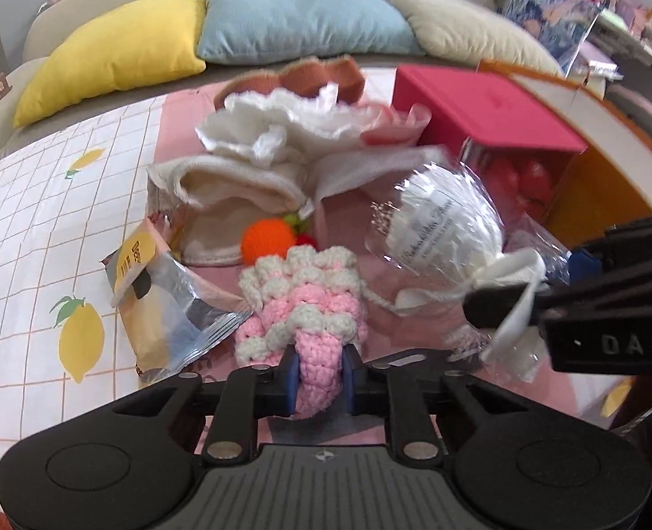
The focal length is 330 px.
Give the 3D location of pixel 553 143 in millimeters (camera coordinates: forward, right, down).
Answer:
(189, 164, -89)

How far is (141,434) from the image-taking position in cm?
5.8

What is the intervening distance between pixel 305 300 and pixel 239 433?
96 millimetres

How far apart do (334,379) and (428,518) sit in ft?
0.301

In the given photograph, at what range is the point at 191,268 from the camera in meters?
0.251

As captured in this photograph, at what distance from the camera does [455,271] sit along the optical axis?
155 mm

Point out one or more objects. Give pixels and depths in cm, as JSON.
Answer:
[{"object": "pink-and-white crochet pouch", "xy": [301, 305], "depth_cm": 14.6}]

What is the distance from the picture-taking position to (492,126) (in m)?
0.186

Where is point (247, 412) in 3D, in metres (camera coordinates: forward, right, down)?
(0.073, -0.019, 0.035)

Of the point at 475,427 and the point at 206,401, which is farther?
the point at 206,401

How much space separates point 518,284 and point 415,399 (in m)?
0.070

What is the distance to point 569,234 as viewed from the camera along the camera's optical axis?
0.827 feet

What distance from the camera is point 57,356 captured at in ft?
0.640

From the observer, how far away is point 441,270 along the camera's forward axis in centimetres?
16.1

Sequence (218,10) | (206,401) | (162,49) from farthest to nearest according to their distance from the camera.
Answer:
1. (218,10)
2. (162,49)
3. (206,401)

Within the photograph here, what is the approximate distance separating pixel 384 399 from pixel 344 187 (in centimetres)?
16.0

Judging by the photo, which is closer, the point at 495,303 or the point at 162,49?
the point at 495,303

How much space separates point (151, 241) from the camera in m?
0.208
